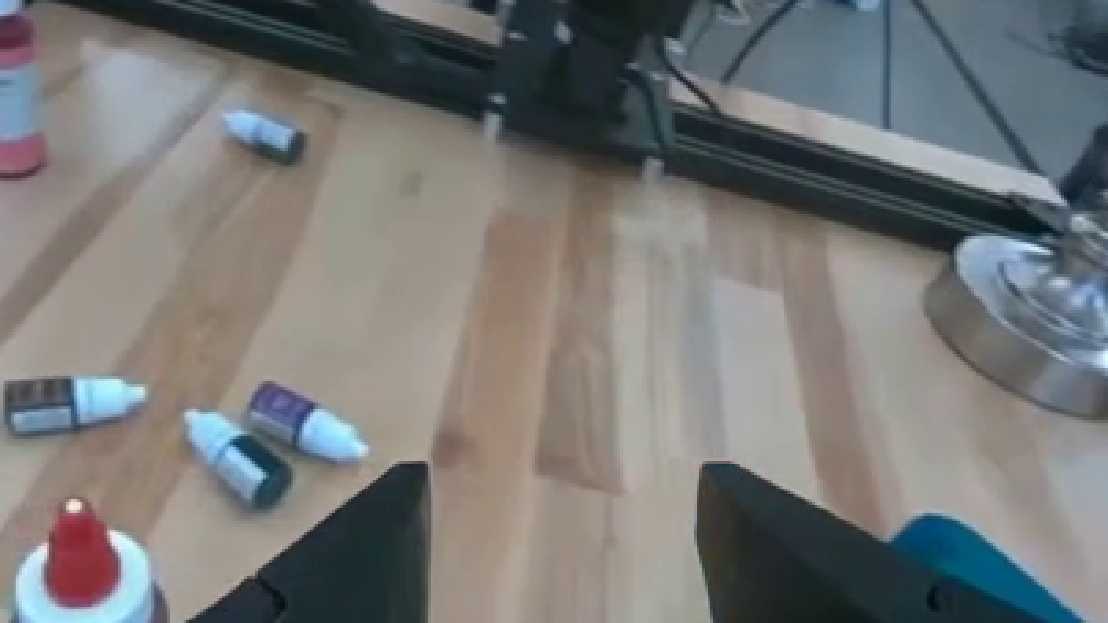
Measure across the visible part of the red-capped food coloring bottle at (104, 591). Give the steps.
Actual size ≈ 2.9 cm
Opposite edges: (15, 591), (157, 591)
Size in pixels = 157 − 15 = 142 px
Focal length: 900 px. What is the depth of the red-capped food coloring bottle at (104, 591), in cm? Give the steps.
Depth = focal length × actual size / size in pixels = 900 × 2.9 / 142 = 18.4 cm
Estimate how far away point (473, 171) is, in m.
0.539
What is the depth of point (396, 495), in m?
0.095
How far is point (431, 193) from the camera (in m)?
0.511
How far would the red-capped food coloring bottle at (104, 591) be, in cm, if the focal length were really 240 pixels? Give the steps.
Depth = focal length × actual size / size in pixels = 240 × 2.9 / 142 = 4.9 cm
